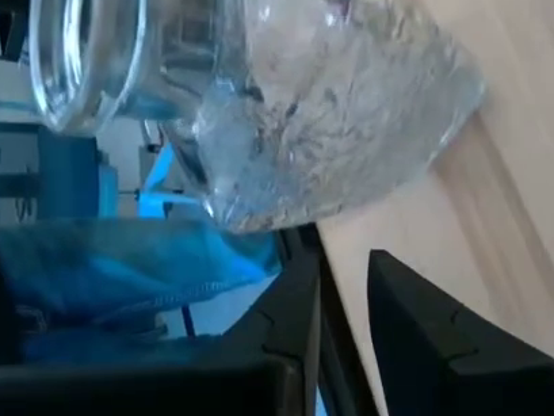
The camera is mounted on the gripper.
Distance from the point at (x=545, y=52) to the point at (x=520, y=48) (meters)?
0.008 m.
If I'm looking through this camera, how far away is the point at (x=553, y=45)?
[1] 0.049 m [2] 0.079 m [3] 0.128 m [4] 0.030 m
3
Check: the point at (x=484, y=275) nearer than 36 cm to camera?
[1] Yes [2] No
1
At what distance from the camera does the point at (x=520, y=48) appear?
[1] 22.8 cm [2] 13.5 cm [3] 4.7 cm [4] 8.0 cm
2
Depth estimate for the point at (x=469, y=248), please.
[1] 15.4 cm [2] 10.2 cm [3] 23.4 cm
1
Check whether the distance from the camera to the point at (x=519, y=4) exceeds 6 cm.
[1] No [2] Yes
2
